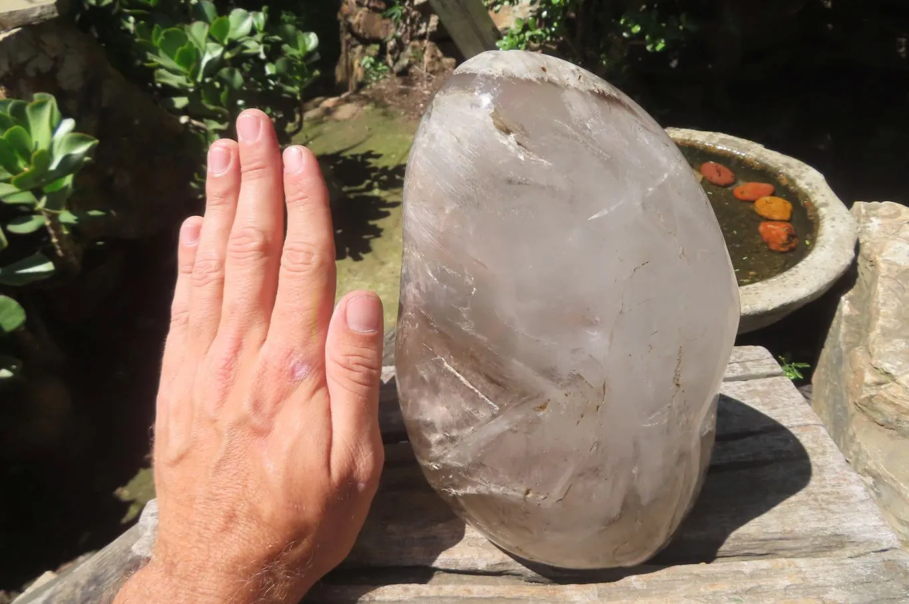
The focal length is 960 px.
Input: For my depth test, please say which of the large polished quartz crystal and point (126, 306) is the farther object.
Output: point (126, 306)
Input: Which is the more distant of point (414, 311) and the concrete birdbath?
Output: the concrete birdbath
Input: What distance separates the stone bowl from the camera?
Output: 1.02 metres
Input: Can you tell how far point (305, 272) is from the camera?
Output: 0.53 metres
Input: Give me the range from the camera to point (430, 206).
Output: 0.48 metres
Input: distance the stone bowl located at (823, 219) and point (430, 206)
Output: 0.68 metres
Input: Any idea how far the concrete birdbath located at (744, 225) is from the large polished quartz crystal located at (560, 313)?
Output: 0.70 metres
